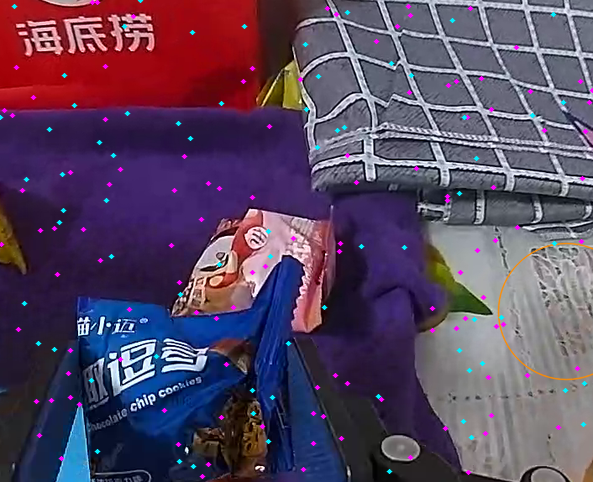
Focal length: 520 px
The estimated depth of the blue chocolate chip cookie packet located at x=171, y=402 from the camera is 107 mm.
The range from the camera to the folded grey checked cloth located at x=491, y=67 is 339 mm.
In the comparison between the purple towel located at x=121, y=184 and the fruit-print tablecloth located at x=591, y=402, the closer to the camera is the fruit-print tablecloth.
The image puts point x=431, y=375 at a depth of 257 mm.
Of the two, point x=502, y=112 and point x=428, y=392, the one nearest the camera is point x=428, y=392.
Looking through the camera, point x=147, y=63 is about 311 mm away.
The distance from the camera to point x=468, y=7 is 364 mm.
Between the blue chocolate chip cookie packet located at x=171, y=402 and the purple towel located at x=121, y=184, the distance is 245 mm.
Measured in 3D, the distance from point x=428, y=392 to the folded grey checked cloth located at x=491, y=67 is 228 mm.
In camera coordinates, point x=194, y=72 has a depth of 319 mm.
